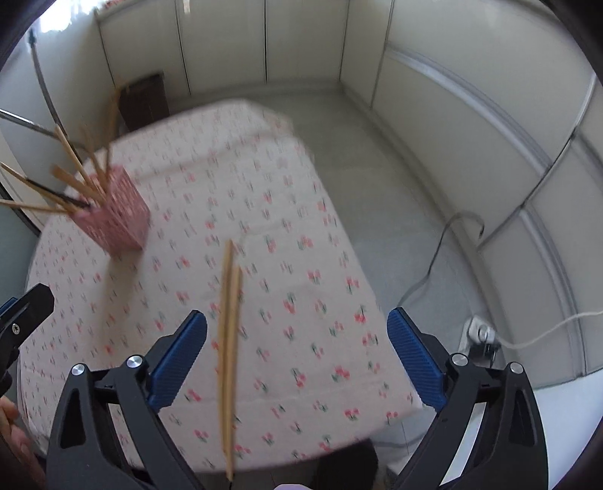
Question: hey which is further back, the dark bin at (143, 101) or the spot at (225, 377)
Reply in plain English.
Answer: When the dark bin at (143, 101) and the spot at (225, 377) are compared by camera distance, the farther is the dark bin at (143, 101).

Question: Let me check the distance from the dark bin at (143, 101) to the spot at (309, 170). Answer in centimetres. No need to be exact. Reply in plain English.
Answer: Measured point to point, the dark bin at (143, 101) and the spot at (309, 170) are 86 centimetres apart.

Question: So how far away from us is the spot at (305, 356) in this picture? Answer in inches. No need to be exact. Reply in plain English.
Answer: Measured from the camera, the spot at (305, 356) is 8 inches away.

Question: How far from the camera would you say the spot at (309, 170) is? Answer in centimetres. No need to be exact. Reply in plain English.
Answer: In this image, the depth of the spot at (309, 170) is roughly 35 centimetres.

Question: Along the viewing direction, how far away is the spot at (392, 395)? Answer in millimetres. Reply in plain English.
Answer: The spot at (392, 395) appears at a camera distance of 189 millimetres.

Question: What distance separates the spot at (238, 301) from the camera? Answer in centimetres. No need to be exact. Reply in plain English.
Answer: The spot at (238, 301) sits 24 centimetres from the camera.

